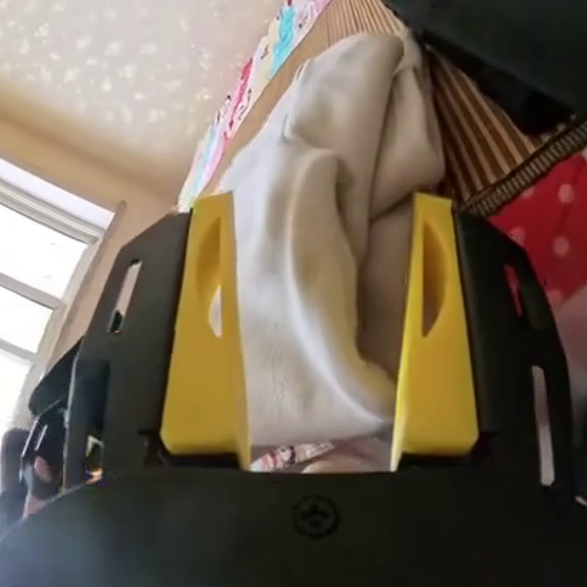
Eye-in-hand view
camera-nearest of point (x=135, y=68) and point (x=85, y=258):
Point (x=135, y=68)
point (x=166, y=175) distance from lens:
7.9 feet
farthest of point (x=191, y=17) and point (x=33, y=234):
Point (x=33, y=234)
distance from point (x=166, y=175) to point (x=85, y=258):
2.4 feet
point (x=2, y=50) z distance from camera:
5.6 feet
